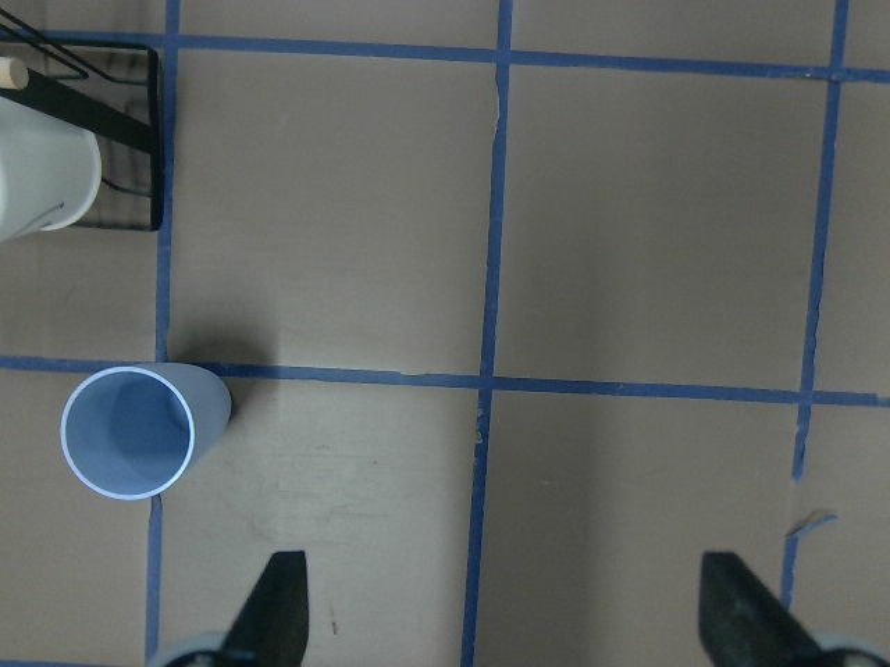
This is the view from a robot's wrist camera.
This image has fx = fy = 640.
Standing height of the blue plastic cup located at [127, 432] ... 10.0 centimetres.
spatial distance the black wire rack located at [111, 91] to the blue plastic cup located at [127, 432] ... 24.2 centimetres.
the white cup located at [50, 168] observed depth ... 35.5 centimetres.
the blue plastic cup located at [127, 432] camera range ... 43.6 centimetres.
